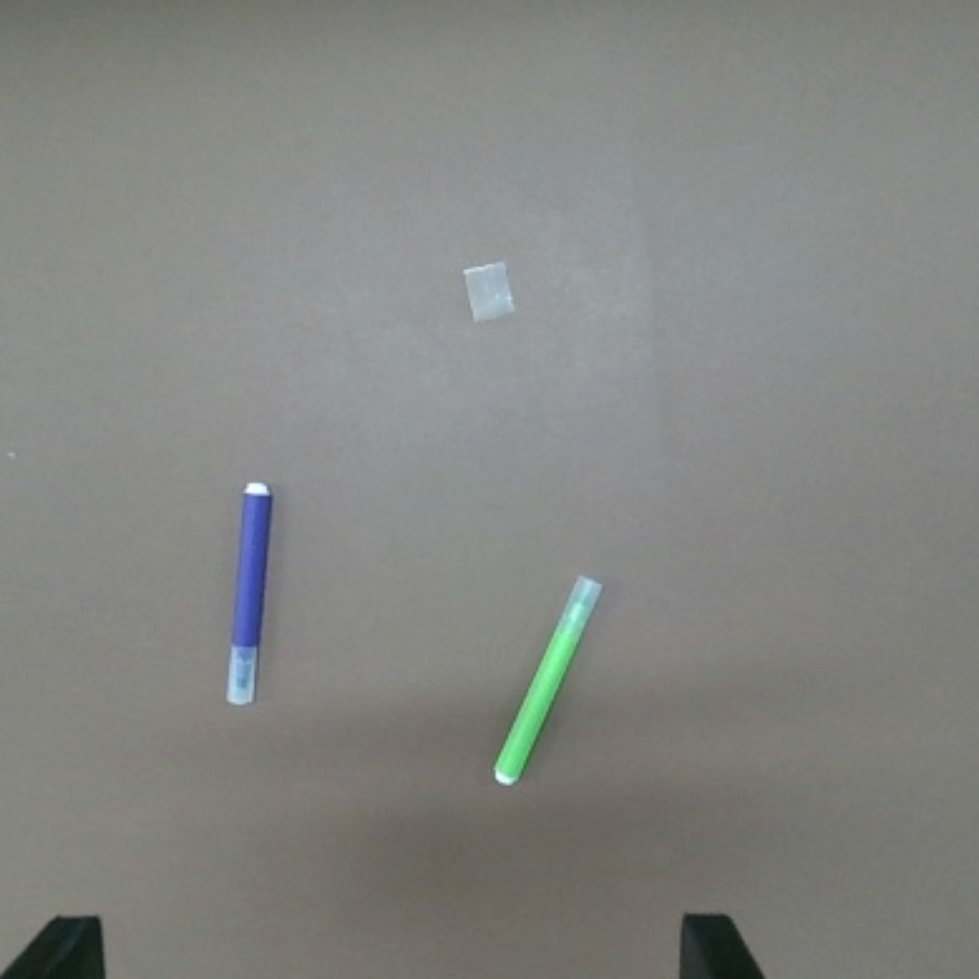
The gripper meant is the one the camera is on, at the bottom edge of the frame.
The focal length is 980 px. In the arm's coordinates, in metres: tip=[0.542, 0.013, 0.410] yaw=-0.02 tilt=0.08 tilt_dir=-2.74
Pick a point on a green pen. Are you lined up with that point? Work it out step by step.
Green pen: pixel (552, 673)
Where the gripper would land: (488, 589)
Offset right in the picture ≈ 0.037 m
Offset up in the picture ≈ -0.048 m
Picture right, in the arm's axes = (cos(yaw), sin(yaw)) = (cos(-0.02), sin(-0.02)) = (1.000, -0.020)
Picture up, in the arm's axes = (-sin(yaw), cos(yaw)) = (0.020, 1.000)
Move = offset right * picture right + offset up * picture up = 0.037 * (1.000, -0.020) + (-0.048) * (0.020, 1.000) = (0.036, -0.049) m
Goal = tip + move = (0.542, 0.013) + (0.036, -0.049) = (0.578, -0.036) m
Distance to move = sqrt(0.036^2 + (-0.049)^2) = 0.061 m
Lined up (within 0.02 m)? 0.061 >= 0.02, so no
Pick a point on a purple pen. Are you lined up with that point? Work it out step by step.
Purple pen: pixel (255, 502)
Where the gripper would land: (488, 589)
Offset right in the picture ≈ -0.136 m
Offset up in the picture ≈ 0.055 m
Picture right, in the arm's axes = (cos(yaw), sin(yaw)) = (cos(-0.02), sin(-0.02)) = (1.000, -0.020)
Picture up, in the arm's axes = (-sin(yaw), cos(yaw)) = (0.020, 1.000)
Move = offset right * picture right + offset up * picture up = -0.136 * (1.000, -0.020) + 0.055 * (0.020, 1.000) = (-0.135, 0.058) m
Goal = tip + move = (0.542, 0.013) + (-0.135, 0.058) = (0.407, 0.071) m
Distance to move = sqrt((-0.135)^2 + 0.058^2) = 0.147 m
Lined up (within 0.02 m)? 0.147 >= 0.02, so no
